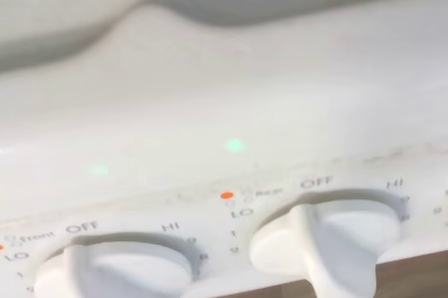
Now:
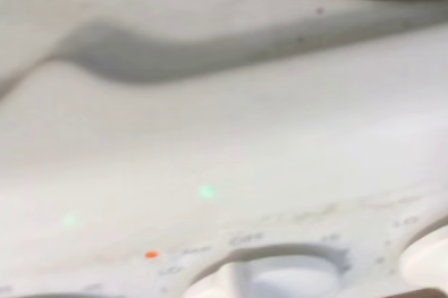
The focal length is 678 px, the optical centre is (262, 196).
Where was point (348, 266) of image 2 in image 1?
[407, 216]
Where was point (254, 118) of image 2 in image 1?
[336, 59]
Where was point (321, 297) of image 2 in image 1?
[382, 245]
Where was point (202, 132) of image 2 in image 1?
[287, 71]
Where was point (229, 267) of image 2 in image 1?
[300, 209]
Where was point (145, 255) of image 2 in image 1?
[221, 195]
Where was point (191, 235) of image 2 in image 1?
[266, 176]
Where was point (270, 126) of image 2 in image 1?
[351, 67]
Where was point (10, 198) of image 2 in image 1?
[109, 133]
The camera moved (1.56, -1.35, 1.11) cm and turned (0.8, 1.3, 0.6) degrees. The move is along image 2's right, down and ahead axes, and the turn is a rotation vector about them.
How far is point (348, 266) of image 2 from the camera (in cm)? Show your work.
Same point in image 1: (407, 216)
Lens distortion: small
With the camera's turn undone = (407, 216) rotated by (-0.8, -1.3, -0.6) degrees = (391, 224)
Disparity in x = 391 - 348 = 43 px
Pixels from centre = 391 - 262 = 129 px
Depth = (focal length · move right - pixels from centre · move ahead) / disparity = (678 · 1.56 - 129 · 1.11) / 43 = (1057.68 - 143.19) / 43 = 914.49 / 43 = 21.3 cm
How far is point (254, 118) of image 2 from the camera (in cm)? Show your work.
Same point in image 1: (336, 59)
Lens distortion: small
With the camera's turn undone = (336, 59) rotated by (-0.8, -1.3, -0.6) degrees = (319, 68)
Disparity in x = 319 - 254 = 65 px
Pixels from centre = 319 - 262 = 57 px
Depth = (focal length · move right - pixels from centre · move ahead) / disparity = (678 · 1.56 - 57 · 1.11) / 65 = (1057.68 - 63.27) / 65 = 994.41 / 65 = 15.3 cm
